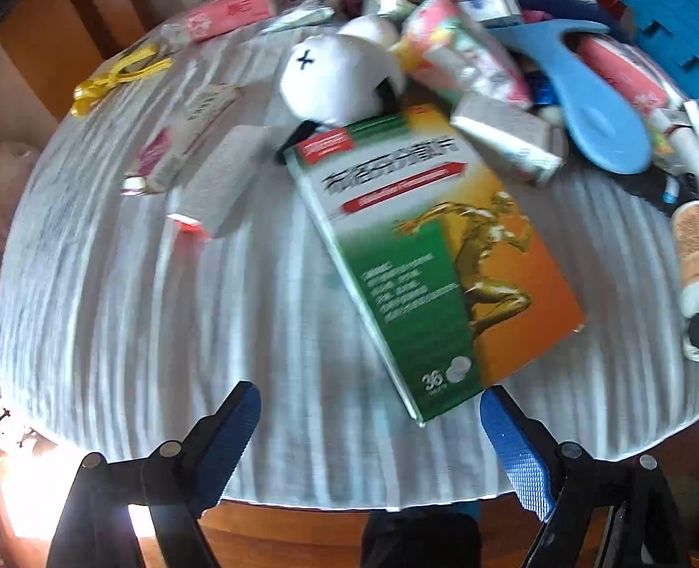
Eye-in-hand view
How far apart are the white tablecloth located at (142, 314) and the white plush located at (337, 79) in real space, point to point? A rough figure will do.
About 159mm.
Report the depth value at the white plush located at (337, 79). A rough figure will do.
About 131mm.
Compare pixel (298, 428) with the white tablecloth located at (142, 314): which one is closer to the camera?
Pixel (298, 428).
